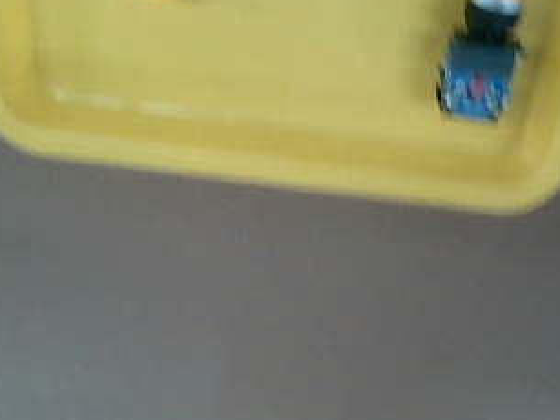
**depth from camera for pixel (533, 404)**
49.5 cm

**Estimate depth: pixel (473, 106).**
37.1 cm

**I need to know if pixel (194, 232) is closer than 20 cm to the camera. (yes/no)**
no

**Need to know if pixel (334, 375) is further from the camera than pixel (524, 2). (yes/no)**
yes

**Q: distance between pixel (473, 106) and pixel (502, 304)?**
15.4 cm

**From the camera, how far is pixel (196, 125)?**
42.2 cm

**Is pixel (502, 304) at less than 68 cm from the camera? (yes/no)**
yes

